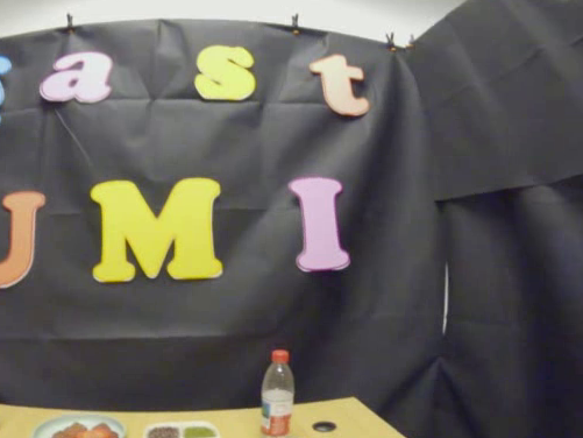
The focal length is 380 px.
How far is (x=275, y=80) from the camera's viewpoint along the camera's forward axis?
1147 mm

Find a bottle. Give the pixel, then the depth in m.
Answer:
(277, 400), 0.613 m

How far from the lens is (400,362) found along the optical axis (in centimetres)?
106.1

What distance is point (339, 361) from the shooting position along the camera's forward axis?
1.05 meters

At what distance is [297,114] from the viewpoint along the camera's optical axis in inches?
44.57

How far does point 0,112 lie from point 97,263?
0.68 m

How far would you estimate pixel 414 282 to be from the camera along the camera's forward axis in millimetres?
1097

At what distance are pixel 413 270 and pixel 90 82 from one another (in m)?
1.20

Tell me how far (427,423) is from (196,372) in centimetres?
81.5

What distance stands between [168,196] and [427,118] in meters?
0.90

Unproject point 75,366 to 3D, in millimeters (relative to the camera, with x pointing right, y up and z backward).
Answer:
(-572, -437, -802)

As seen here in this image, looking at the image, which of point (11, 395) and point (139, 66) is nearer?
point (11, 395)

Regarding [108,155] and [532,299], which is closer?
[532,299]

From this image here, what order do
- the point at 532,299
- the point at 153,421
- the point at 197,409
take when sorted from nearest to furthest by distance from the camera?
the point at 153,421 → the point at 532,299 → the point at 197,409

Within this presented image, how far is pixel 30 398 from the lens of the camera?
28.42 inches

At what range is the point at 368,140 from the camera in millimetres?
1143

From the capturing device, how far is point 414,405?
3.424ft

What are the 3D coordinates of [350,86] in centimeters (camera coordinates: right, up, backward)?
(21.6, 51.8, -118.8)
